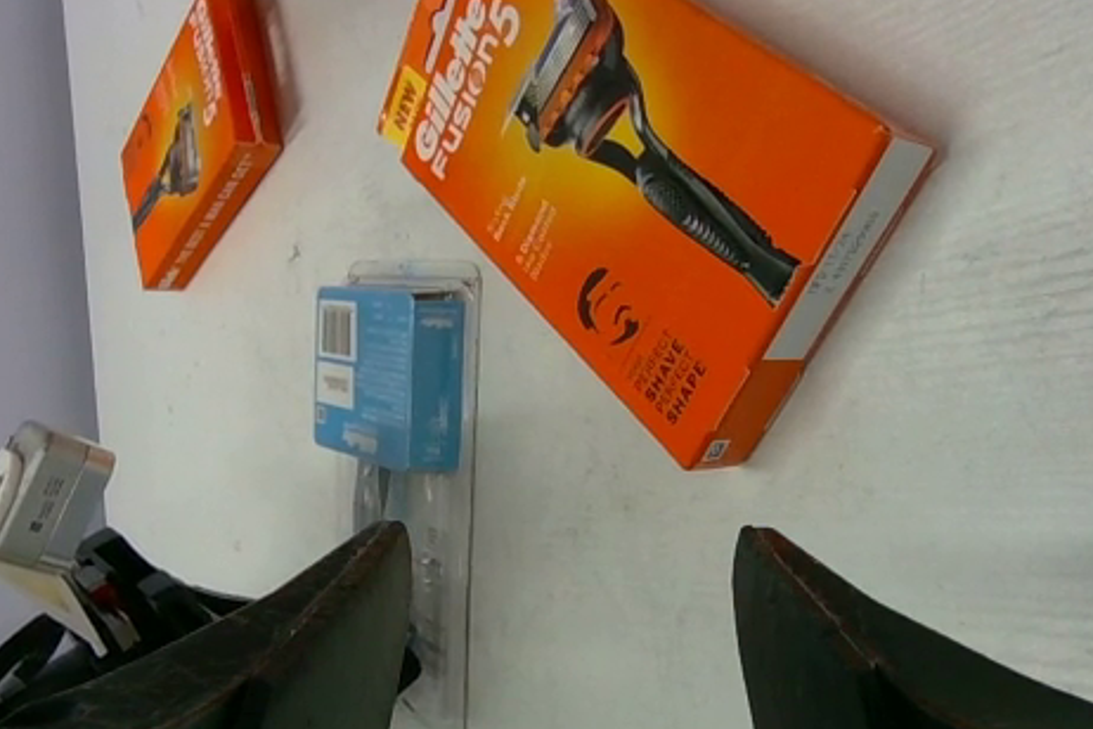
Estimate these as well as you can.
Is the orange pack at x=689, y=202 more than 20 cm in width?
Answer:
no
